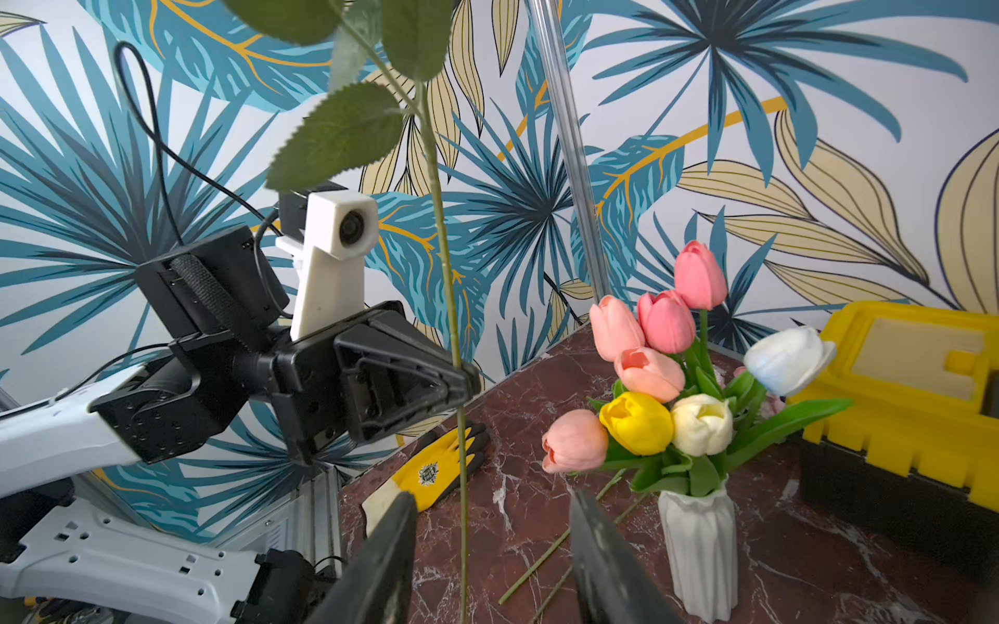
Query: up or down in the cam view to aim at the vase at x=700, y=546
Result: Down.
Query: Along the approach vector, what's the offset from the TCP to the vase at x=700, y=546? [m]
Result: 0.123 meters.
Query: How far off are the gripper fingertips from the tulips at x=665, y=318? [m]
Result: 0.200 meters.
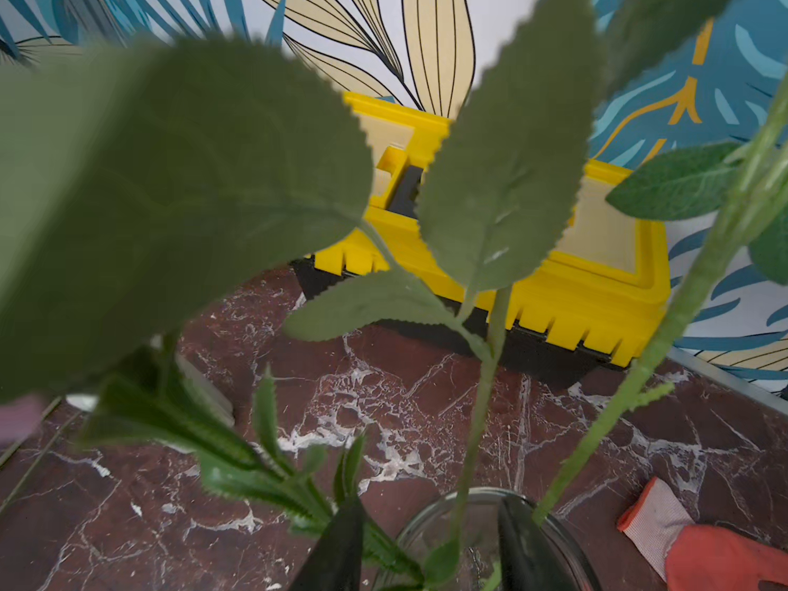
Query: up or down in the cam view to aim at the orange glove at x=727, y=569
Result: Down.
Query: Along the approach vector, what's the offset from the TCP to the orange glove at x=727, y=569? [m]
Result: 0.141 meters.
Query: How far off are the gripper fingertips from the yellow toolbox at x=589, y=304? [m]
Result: 0.228 meters.
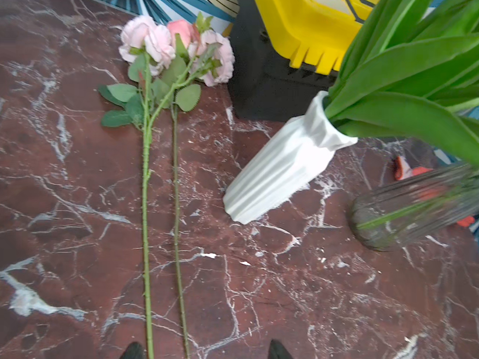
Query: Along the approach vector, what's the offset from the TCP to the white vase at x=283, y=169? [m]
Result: 0.180 meters.
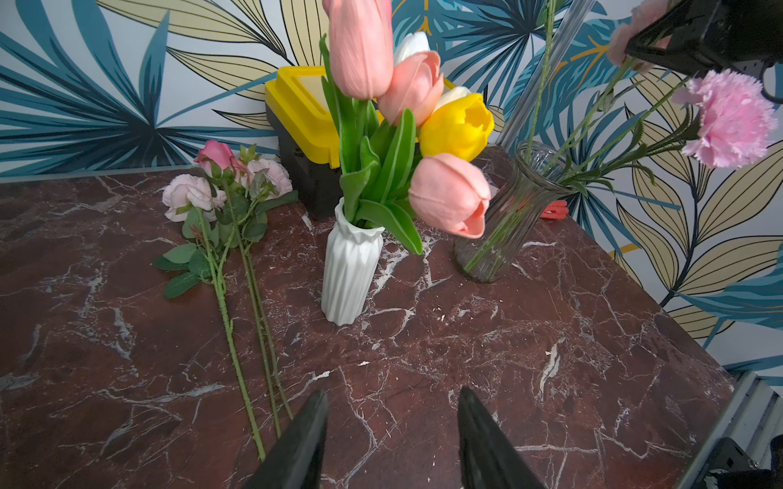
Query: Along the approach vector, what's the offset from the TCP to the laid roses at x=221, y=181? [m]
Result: 0.349 meters.
